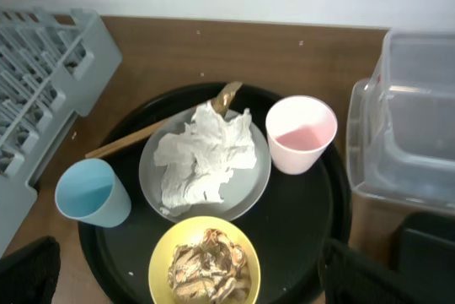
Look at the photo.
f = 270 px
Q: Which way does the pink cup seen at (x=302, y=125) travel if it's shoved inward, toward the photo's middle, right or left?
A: left
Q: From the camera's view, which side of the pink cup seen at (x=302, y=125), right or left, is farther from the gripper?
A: right
